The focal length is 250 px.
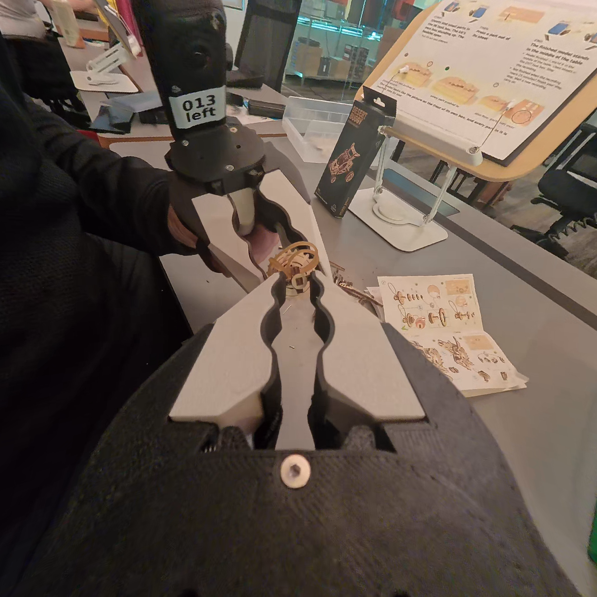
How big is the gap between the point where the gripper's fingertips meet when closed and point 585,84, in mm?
509

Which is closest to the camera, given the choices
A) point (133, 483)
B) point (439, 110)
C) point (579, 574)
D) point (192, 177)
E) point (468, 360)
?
point (133, 483)

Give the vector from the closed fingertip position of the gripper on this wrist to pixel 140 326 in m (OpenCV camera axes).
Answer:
(-0.187, 0.048, 0.143)

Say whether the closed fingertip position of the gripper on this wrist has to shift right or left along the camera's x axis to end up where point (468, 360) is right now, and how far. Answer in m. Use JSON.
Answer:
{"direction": "right", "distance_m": 0.220}

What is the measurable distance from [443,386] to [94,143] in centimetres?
38.3

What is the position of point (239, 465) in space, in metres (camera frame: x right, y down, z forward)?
(-0.012, 0.033, 0.050)

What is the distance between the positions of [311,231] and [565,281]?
625 millimetres

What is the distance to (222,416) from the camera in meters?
0.06

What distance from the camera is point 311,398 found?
270 millimetres

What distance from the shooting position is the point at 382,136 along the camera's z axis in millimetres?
423

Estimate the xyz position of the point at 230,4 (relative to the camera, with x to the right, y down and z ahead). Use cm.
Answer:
(-103.2, -448.6, 382.2)

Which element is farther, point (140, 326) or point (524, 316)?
point (524, 316)

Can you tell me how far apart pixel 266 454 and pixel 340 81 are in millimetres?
6419

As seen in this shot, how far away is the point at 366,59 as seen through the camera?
452.8cm

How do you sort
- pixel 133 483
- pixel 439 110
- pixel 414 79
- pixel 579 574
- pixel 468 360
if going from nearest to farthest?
pixel 133 483 → pixel 579 574 → pixel 468 360 → pixel 439 110 → pixel 414 79

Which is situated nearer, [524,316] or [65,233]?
[65,233]

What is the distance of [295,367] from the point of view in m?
0.29

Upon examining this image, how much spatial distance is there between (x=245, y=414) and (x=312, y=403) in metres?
0.22

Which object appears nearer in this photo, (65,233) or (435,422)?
(435,422)

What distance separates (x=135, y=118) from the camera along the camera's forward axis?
68.8 centimetres

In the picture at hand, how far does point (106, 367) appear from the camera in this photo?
23.8cm

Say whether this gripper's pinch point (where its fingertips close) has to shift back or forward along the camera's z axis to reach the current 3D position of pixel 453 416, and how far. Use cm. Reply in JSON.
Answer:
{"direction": "back", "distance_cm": 8.9}

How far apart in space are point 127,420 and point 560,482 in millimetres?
397

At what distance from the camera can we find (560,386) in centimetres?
33.4

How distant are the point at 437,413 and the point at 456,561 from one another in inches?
1.18

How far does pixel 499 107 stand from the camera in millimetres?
377

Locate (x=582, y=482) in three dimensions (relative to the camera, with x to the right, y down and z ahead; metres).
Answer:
(0.292, 0.190, 0.258)
